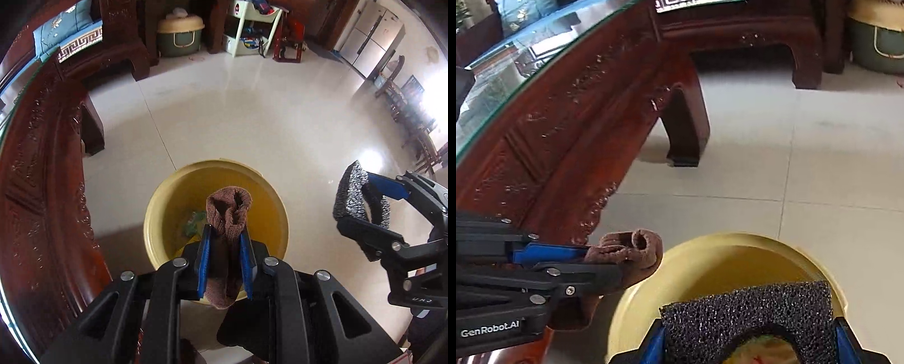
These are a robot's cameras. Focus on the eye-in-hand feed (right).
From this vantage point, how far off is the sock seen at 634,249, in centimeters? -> 19.0 centimeters or so.
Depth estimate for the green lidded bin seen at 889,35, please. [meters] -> 0.914 meters from the camera.
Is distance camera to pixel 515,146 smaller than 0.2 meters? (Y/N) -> N
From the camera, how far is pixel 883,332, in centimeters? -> Looks like 46.7 centimeters.
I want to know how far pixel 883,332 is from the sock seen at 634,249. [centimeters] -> Approximately 54.9 centimeters.
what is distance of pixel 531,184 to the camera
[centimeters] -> Maybe 40.8 centimeters.
